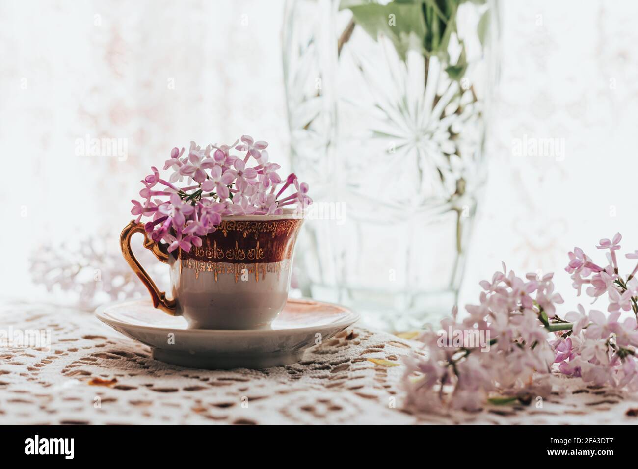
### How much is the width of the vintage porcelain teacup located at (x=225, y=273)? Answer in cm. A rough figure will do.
7 cm.

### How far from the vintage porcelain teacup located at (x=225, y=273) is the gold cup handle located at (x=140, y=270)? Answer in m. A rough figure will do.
0.04 m.

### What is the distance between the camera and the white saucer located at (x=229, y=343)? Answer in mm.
404 mm.

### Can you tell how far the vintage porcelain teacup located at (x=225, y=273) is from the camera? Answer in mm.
423 mm.

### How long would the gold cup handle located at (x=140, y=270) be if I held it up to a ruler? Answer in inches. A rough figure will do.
2 in.

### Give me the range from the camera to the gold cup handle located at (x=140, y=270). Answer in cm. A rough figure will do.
44 cm.

